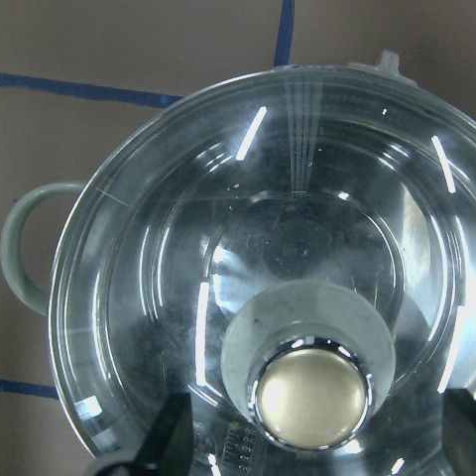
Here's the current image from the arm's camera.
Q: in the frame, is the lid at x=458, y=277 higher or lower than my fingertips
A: Higher.
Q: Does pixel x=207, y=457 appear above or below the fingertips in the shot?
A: Below.
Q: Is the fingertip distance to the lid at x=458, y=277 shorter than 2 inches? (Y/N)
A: N.
